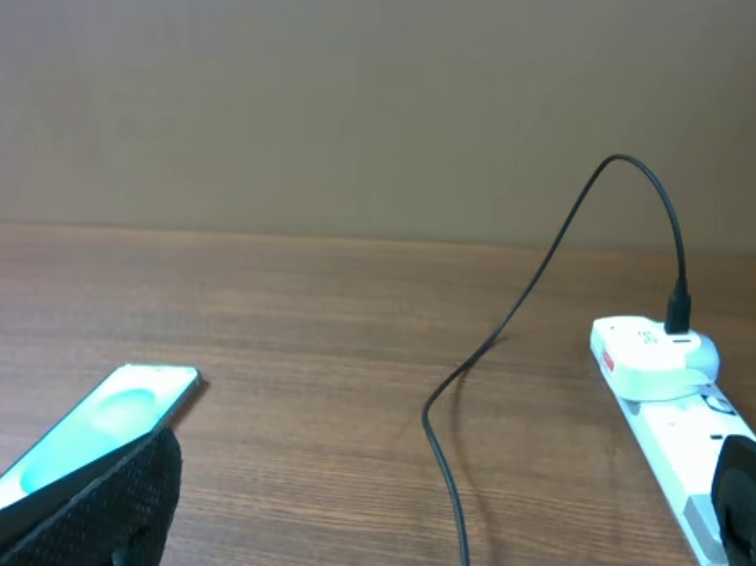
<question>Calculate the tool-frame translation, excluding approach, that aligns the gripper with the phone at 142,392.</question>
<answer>It's 21.7cm to the left and 17.8cm down.</answer>
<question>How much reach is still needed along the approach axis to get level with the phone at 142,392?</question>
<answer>About 24.1cm.</answer>
